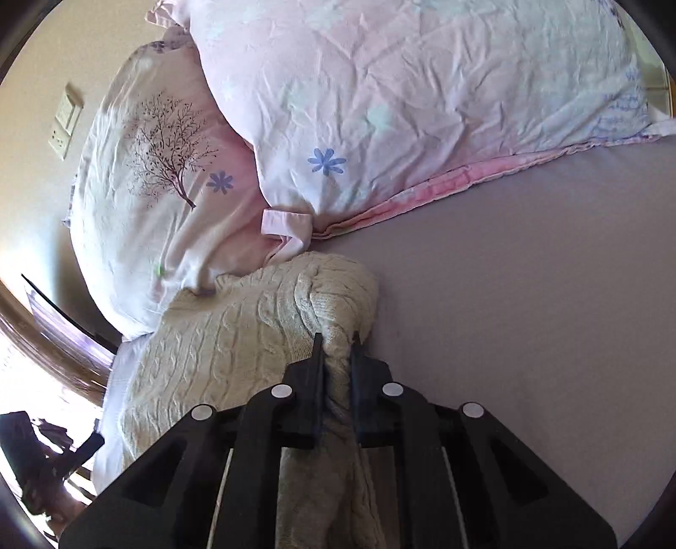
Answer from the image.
Which object has the greater depth, the sweater @ (237, 338) or pixel (214, 198)? Format: JSON
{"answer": "pixel (214, 198)"}
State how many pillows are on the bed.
There are two pillows on the bed.
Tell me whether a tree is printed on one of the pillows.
Yes, a bare tree.
Find the difference in distance from the camera, pixel (132, 347) versus pixel (124, 303). Use centimeters. Format: JSON
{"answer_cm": 12.6}
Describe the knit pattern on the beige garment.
The beige garment has a cable-knit pattern of twisted vertical braids.
